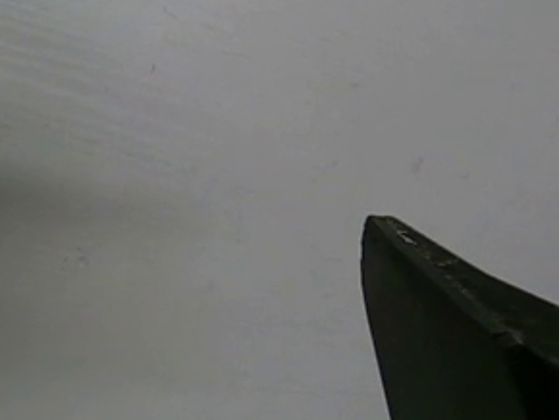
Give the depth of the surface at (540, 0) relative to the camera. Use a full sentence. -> The distance between the lens and the surface at (540, 0) is 12.4 in.
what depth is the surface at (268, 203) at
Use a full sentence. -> The surface at (268, 203) lies at roughly 11.9 in from the camera.
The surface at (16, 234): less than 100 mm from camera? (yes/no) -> no
